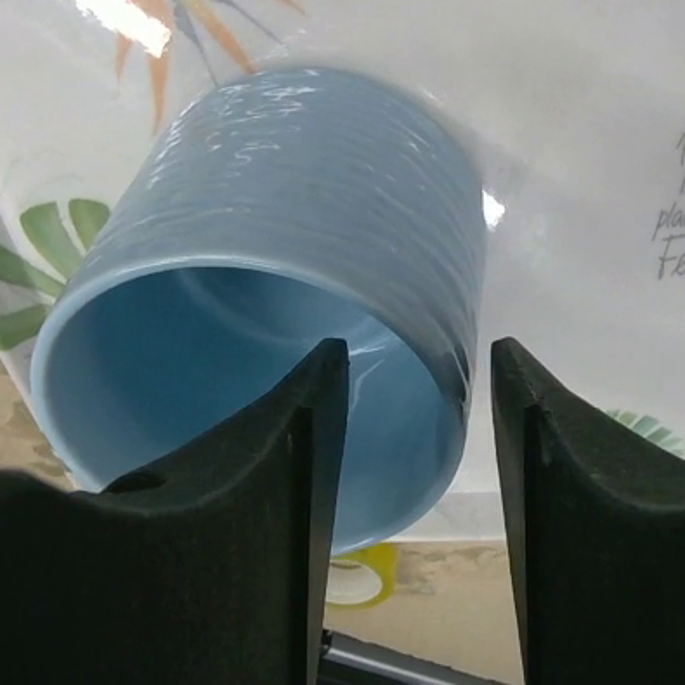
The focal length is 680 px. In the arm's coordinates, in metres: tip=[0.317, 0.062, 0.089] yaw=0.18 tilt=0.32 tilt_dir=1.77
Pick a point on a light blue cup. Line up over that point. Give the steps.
Light blue cup: at (302, 212)
Going straight down, the gripper lands at: (419, 350)
Offset right in the image: about -0.023 m
Offset up in the image: about 0.032 m
Image right, in the arm's axes = (cos(yaw), sin(yaw)) = (cos(0.18), sin(0.18)) = (0.984, 0.179)
Image up, in the arm's axes = (-sin(yaw), cos(yaw)) = (-0.179, 0.984)
Move = offset right * image right + offset up * image up = -0.023 * (0.984, 0.179) + 0.032 * (-0.179, 0.984) = (-0.028, 0.027) m
Target = tip + move = (0.317, 0.062) + (-0.028, 0.027) = (0.289, 0.089) m
Length of the move = sqrt((-0.028)^2 + 0.027^2) = 0.039 m
Lined up already (within 0.02 m)? 0.039 >= 0.02, so no
